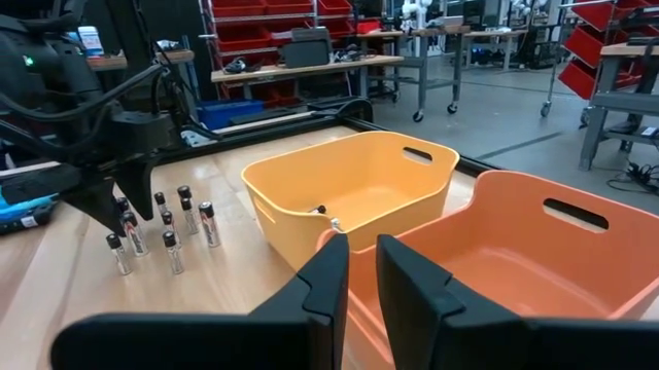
**What's the planar correction from the current tool axis to the orange bin at <559, 267>? Use a full sentence.**
Pointing the fingers straight at the orange bin at <559, 267> calls for a shift of 17.5 cm to the right and 10.1 cm down.

**How far are the fingers' ends from the battery at <207, 212>? Use a full sentence.**
The gap between the jaw tips and the battery at <207, 212> is about 27.3 cm.

**For alignment with the yellow bin at <374, 175>, would you move the gripper left or right? Use a full sentence.**
To bring the tool in line with the yellow bin at <374, 175>, nudge it right.

**what is distance of the yellow bin at <374, 175> to the camera
Use a full sentence.**
The depth of the yellow bin at <374, 175> is 44.0 cm.

**distance camera the orange bin at <559, 267>
Use a full sentence.**
The distance from the camera to the orange bin at <559, 267> comes out to 26.9 cm.

